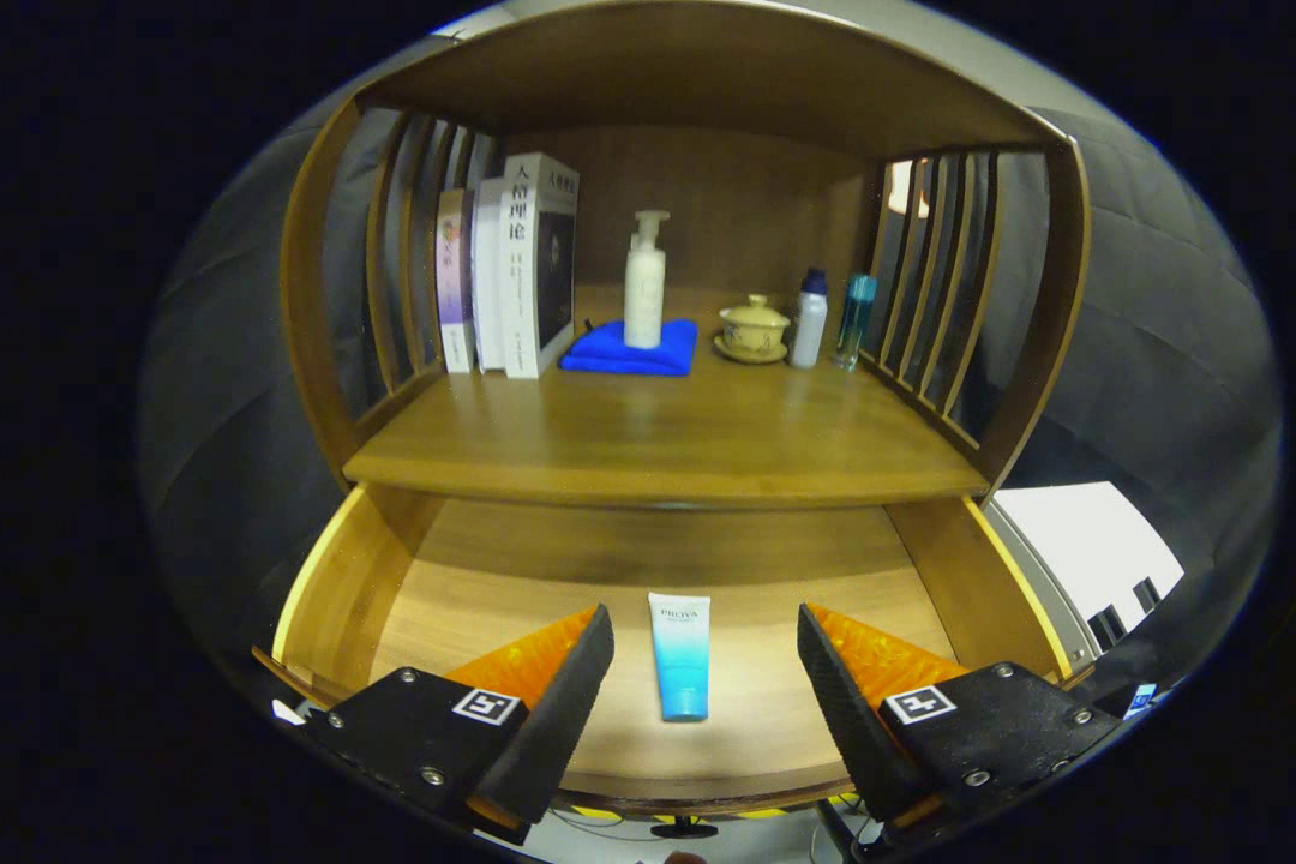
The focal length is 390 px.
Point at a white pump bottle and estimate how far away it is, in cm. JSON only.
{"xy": [645, 282], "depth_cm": 38.7}
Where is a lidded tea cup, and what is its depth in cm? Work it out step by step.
Position in the image: (753, 328)
Edges: (721, 326), (783, 331)
Apparent size = √((783 − 721)² + (331 − 326)²) = 62 px
Physical size ≈ 7.2 cm
Depth = focal length × physical size / apparent size = 390 × 7.2 / 62 = 45.3 cm
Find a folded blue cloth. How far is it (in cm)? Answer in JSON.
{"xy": [627, 358], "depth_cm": 39.6}
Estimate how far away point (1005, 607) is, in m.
0.205
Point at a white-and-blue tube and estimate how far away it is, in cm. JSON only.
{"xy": [681, 654], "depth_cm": 23.4}
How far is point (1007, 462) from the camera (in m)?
0.255
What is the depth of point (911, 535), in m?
0.344
